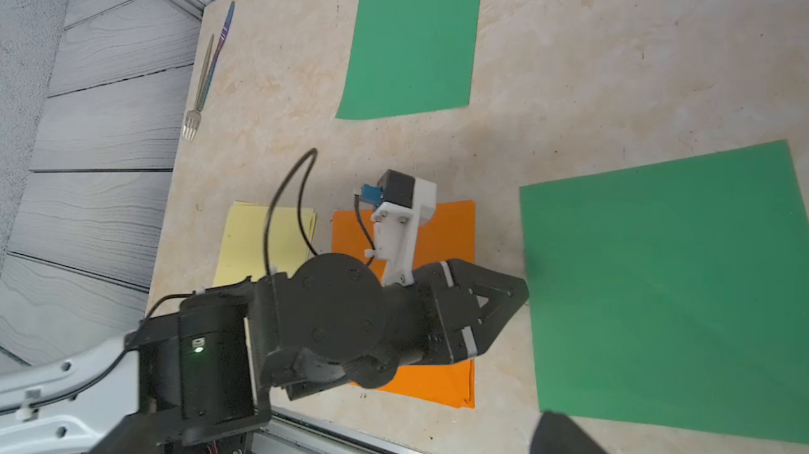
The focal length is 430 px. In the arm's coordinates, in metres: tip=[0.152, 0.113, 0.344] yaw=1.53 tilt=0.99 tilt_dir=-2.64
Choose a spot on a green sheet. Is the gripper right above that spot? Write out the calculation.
Green sheet: at (685, 322)
Where the gripper would land: (608, 359)
Gap right in the picture: about 0.055 m
Gap up in the picture: about 0.026 m
Picture right, in the arm's axes = (cos(yaw), sin(yaw)) = (cos(1.53), sin(1.53)) = (0.041, 0.999)
Picture up, in the arm's axes = (-sin(yaw), cos(yaw)) = (-0.999, 0.041)
Move = gap right * picture right + gap up * picture up = 0.055 * (0.041, 0.999) + 0.026 * (-0.999, 0.041) = (-0.024, 0.056) m
Target = tip + move = (0.152, 0.113) + (-0.024, 0.056) = (0.128, 0.169) m
Length of the move = sqrt((-0.024)^2 + 0.056^2) = 0.061 m
Lined up (within 0.02 m)? 0.061 >= 0.02, so no
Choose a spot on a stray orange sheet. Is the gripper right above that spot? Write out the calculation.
Stray orange sheet: at (447, 237)
Where the gripper would land: (608, 359)
Gap right in the picture: about -0.130 m
Gap up in the picture: about 0.107 m
Picture right, in the arm's axes = (cos(yaw), sin(yaw)) = (cos(1.53), sin(1.53)) = (0.041, 0.999)
Picture up, in the arm's axes = (-sin(yaw), cos(yaw)) = (-0.999, 0.041)
Move = gap right * picture right + gap up * picture up = -0.130 * (0.041, 0.999) + 0.107 * (-0.999, 0.041) = (-0.112, -0.125) m
Target = tip + move = (0.152, 0.113) + (-0.112, -0.125) = (0.040, -0.012) m
Length of the move = sqrt((-0.112)^2 + (-0.125)^2) = 0.168 m
Lined up (within 0.02 m)? 0.168 >= 0.02, so no
